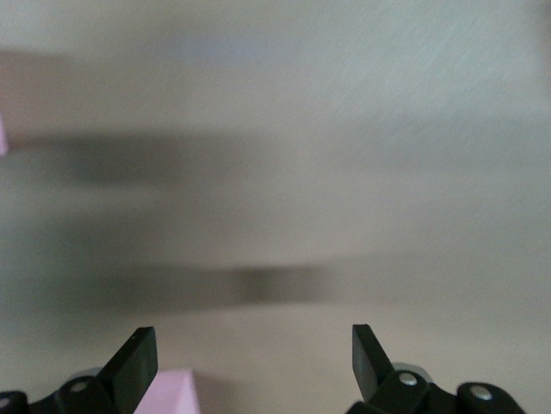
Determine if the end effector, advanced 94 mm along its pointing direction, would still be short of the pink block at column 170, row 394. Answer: No
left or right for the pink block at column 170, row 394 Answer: Left
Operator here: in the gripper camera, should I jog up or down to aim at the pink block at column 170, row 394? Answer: Down
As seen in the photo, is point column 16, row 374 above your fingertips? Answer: No
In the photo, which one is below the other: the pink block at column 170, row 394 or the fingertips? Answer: The pink block at column 170, row 394
